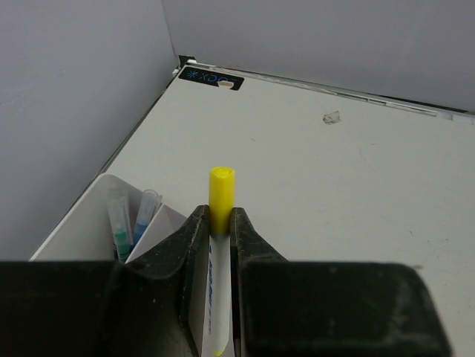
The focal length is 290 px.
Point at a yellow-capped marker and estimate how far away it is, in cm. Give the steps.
Pixel: (221, 190)
Opposite edges: (220, 234), (222, 167)
Size in the image = sqrt((222 - 220)^2 + (234 - 167)^2) = 67 px
Actual size ≈ 3.1 cm
Depth = focal length * actual size / size in the image = 290 * 3.1 / 67 = 13.4 cm
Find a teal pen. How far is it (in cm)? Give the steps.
Pixel: (119, 227)
Opposite edges: (110, 225), (129, 223)
Size in the image = sqrt((129 - 110)^2 + (225 - 223)^2) = 19 px
Actual size ≈ 1.4 cm
Depth = focal length * actual size / size in the image = 290 * 1.4 / 19 = 21.4 cm
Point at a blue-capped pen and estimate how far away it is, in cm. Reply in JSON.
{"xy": [146, 210], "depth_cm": 22.8}
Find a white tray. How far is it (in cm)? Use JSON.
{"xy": [90, 212], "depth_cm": 21.9}
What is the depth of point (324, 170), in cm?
37.8
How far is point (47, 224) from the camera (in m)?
0.38
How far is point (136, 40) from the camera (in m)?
0.44
